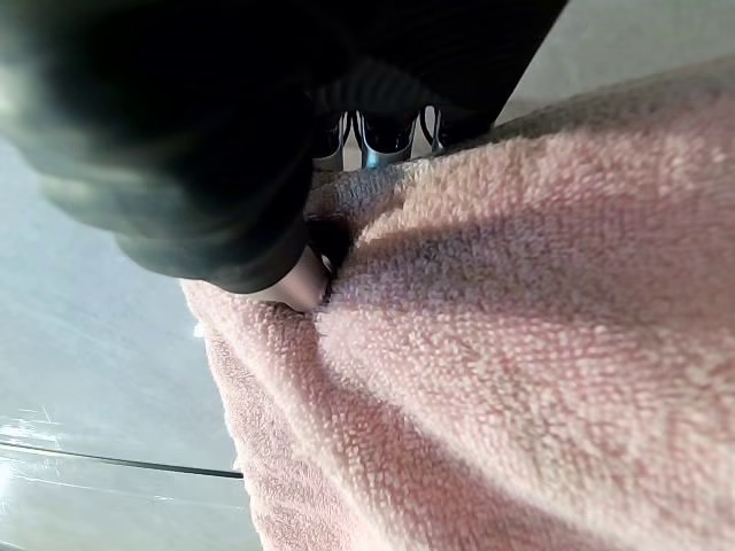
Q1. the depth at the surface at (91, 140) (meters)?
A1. 0.049 meters

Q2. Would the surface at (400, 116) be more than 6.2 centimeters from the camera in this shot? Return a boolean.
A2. true

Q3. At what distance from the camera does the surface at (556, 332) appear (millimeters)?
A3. 107 millimeters

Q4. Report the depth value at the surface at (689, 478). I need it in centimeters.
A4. 8.9 centimeters

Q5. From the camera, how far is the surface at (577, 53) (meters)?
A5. 0.188 meters

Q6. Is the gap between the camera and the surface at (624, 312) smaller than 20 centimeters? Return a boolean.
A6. true

